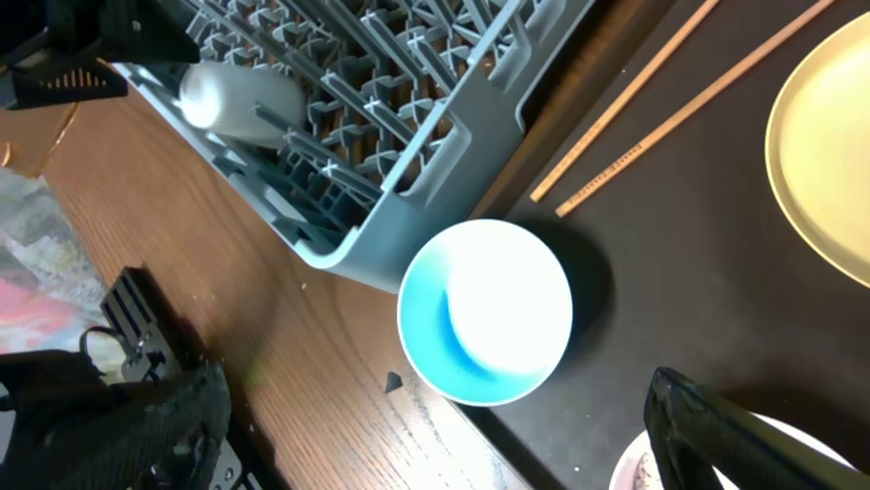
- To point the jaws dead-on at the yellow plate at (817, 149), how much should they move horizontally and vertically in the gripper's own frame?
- Adjust 22.9 cm right and 1.4 cm up.
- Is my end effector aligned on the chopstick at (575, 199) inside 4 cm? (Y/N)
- N.
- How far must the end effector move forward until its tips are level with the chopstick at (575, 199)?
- Around 23.0 cm to go.
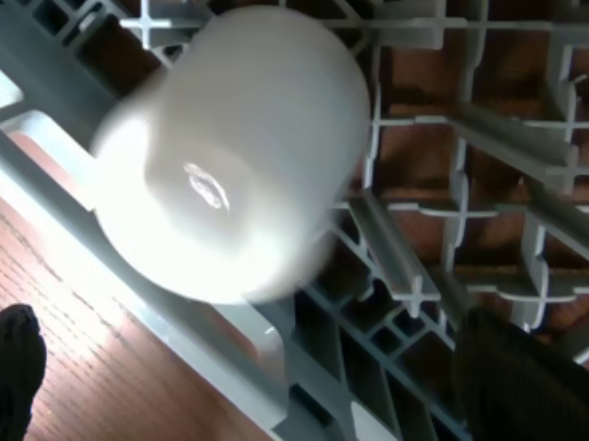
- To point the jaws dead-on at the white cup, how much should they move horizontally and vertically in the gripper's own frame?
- Adjust 0.2 cm left and 1.7 cm up.
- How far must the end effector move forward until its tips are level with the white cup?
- Around 4.5 cm to go.
